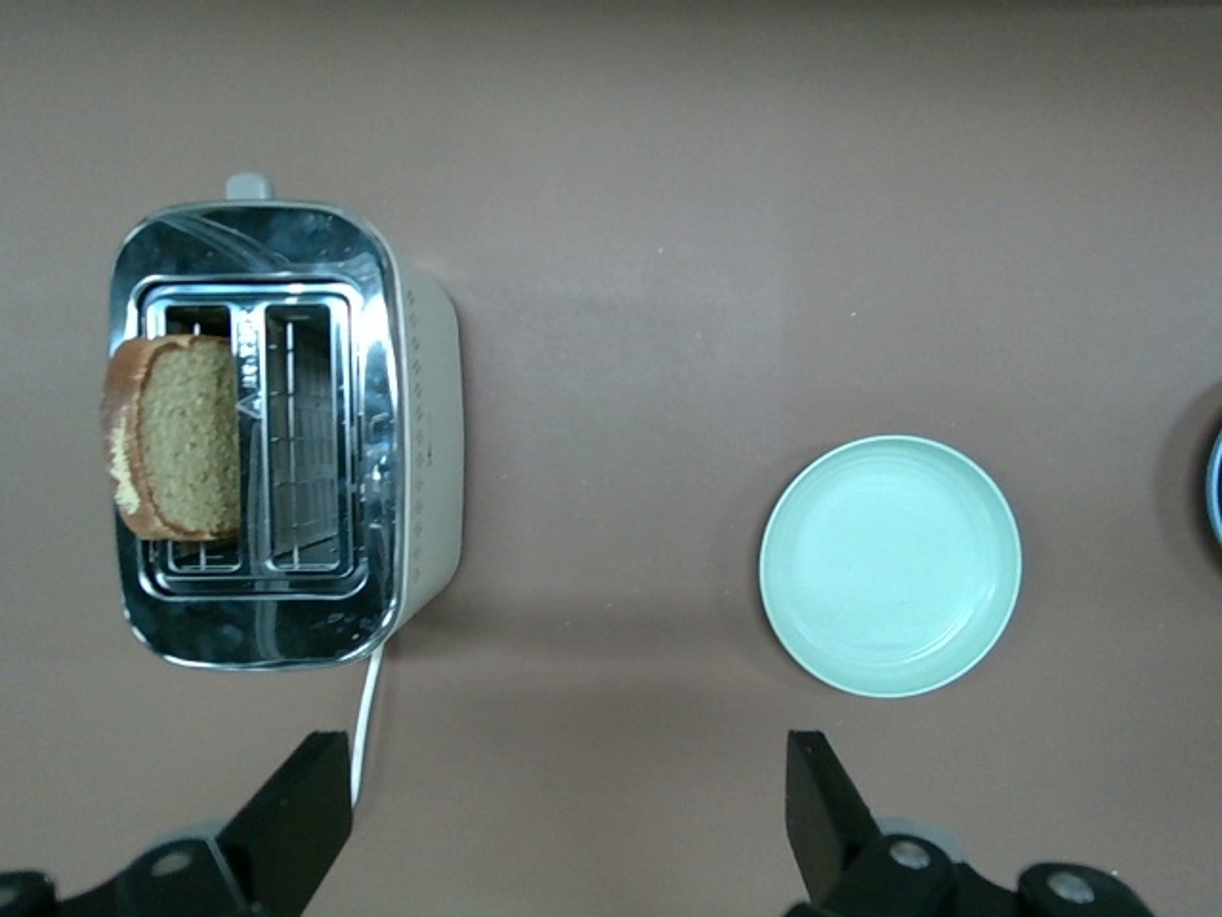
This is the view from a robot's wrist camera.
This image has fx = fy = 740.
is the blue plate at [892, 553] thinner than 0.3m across Yes.
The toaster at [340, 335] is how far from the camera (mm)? About 383mm.
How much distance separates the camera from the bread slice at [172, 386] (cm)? Roughly 36.2cm.
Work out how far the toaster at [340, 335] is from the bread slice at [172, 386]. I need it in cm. Approximately 8.3cm.
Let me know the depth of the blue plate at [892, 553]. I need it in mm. 572mm.
